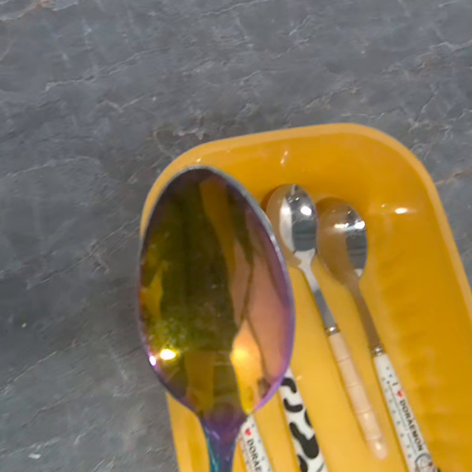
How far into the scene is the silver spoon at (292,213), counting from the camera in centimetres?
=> approx. 25.6 cm
